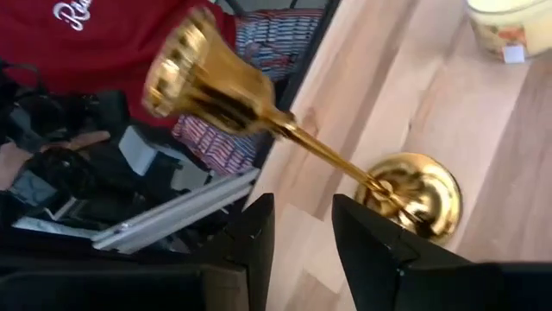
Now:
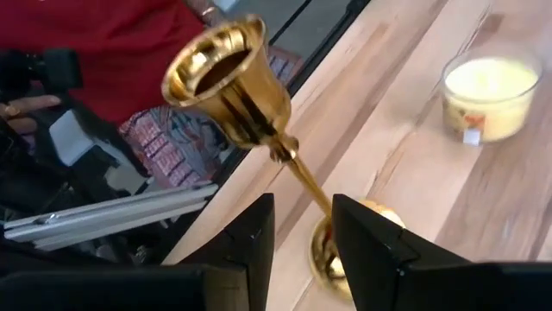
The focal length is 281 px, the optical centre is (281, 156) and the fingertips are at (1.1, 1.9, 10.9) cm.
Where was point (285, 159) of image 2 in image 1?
[287, 135]
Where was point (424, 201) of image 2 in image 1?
[467, 140]
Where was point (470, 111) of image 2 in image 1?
[503, 25]
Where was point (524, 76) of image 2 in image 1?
out of view
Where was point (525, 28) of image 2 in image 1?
out of view
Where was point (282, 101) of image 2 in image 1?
[257, 80]
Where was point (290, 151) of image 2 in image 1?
[286, 126]
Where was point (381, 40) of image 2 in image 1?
out of view
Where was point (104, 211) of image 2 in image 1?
[166, 212]
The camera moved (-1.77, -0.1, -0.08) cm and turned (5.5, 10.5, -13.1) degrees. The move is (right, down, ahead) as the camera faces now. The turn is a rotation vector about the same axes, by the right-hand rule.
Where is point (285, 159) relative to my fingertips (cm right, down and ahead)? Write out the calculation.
Same point in image 1: (287, 135)
Lens distortion: small
With the camera's turn undone = (287, 135) rotated by (-5.5, -10.5, 13.1) degrees = (237, 158)
Parallax in x = 237 − 285 = -48 px
Pixels from centre = 237 − 281 = -44 px
Depth = (focal length × move right − pixels from centre × move ahead) ÷ parallax = (281 × (-1.77) − (-44) × (-0.08)) ÷ (-48) = (-497.37 − 3.52) ÷ (-48) = -500.89 ÷ (-48) = 10.4 cm
Right of the camera = (x − centre x) × depth ÷ focal length = (285 − 281) × 10.4 ÷ 281 = 0.1 cm
Down from the camera = (y − centre y) × depth ÷ focal length = (159 − 156) × 10.4 ÷ 281 = 0.1 cm
From the fingertips = (right, down, depth) − fingertips = (0.1, 0.1, 10.4) − (1.1, 1.9, 10.9) = (-1.0, -1.8, -0.5) cm
If I closed now, would that point be between the fingertips? no
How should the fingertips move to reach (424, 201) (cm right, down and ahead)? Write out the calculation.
Same point in image 1: (467, 140)
Lens distortion: small
With the camera's turn undone = (467, 140) rotated by (-5.5, -10.5, 13.1) degrees = (397, 200)
Parallax in x = 397 − 424 = -27 px
Pixels from centre = 397 − 281 = 116 px
Depth = (focal length × move right − pixels from centre × move ahead) ÷ parallax = (281 × (-1.77) − 116 × (-0.08)) ÷ (-27) = (-497.37 − (-9.28)) ÷ (-27) = -488.09 ÷ (-27) = 18.1 cm
Right of the camera = (x − centre x) × depth ÷ focal length = (424 − 281) × 18.1 ÷ 281 = 9.2 cm
Down from the camera = (y − centre y) × depth ÷ focal length = (201 − 156) × 18.1 ÷ 281 = 2.9 cm
From the fingertips = (right, down, depth) − fingertips = (9.2, 2.9, 18.1) − (1.1, 1.9, 10.9) = (8.1, 1.0, 7.2) cm
If I closed now, would that point be between the fingertips? no
